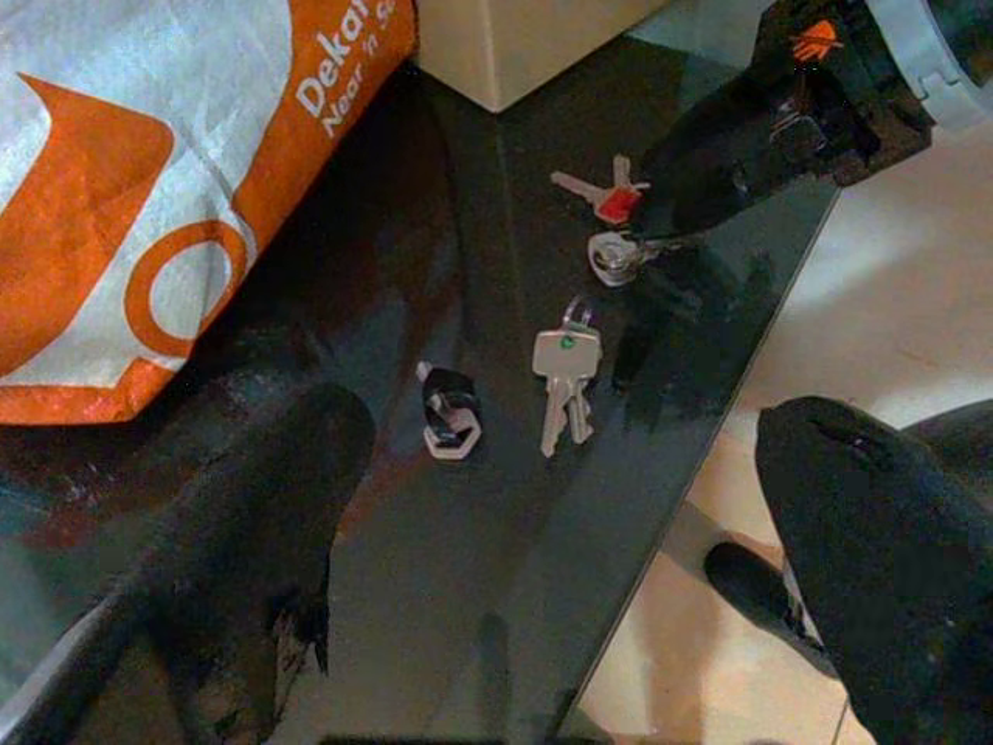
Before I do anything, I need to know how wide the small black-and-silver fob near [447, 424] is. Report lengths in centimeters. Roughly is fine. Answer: About 2 cm
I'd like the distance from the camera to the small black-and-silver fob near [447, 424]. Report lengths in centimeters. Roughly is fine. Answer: About 25 cm
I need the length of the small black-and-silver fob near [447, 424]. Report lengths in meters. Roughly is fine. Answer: About 0.04 m
